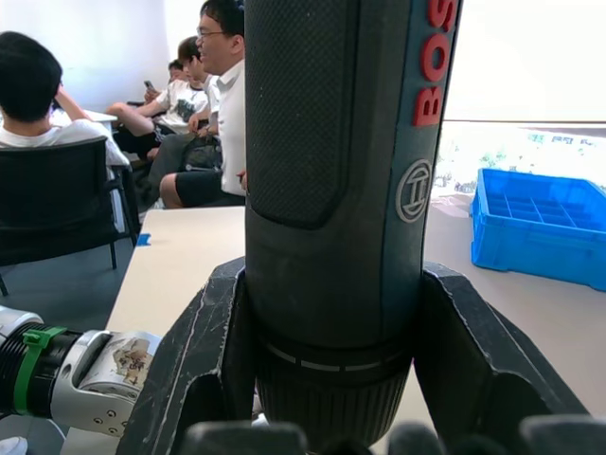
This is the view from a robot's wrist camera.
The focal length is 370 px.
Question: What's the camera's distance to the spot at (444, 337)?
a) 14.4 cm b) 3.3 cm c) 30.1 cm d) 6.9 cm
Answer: d

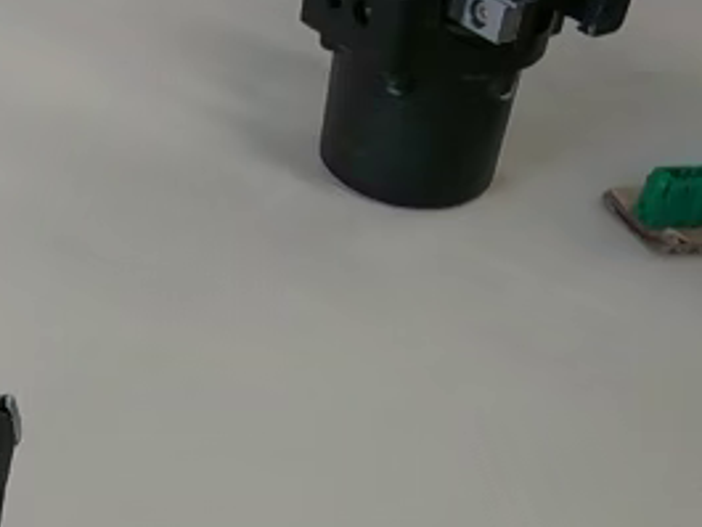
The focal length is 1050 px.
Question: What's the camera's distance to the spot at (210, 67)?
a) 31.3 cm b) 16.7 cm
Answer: a

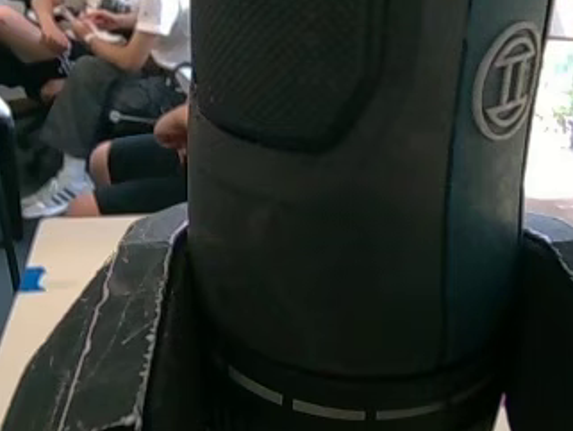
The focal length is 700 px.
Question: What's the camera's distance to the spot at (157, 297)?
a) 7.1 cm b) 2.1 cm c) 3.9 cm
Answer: a

